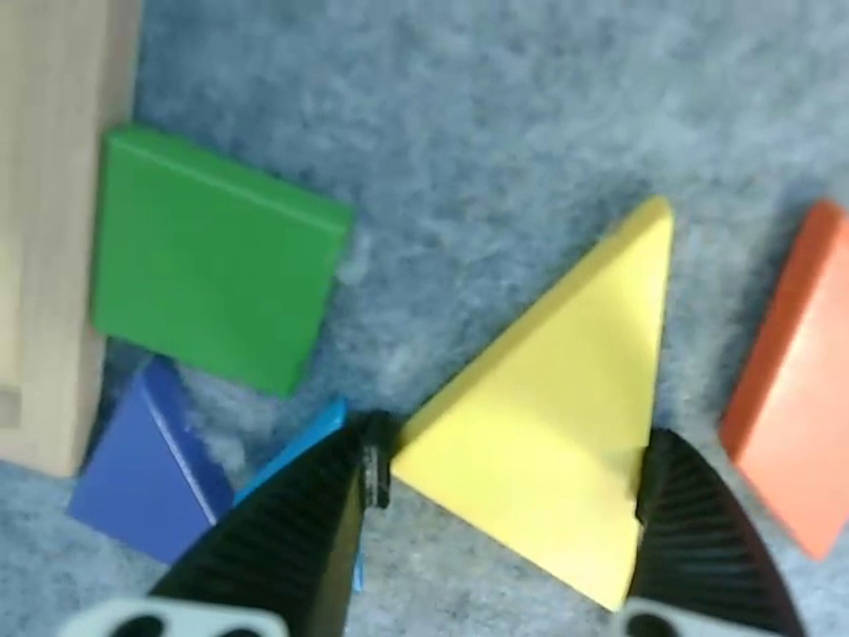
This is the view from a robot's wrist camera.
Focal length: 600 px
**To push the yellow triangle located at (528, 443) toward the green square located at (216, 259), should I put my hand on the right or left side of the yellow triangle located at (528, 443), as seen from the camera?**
Right

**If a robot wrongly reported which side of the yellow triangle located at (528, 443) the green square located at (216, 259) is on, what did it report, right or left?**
Right

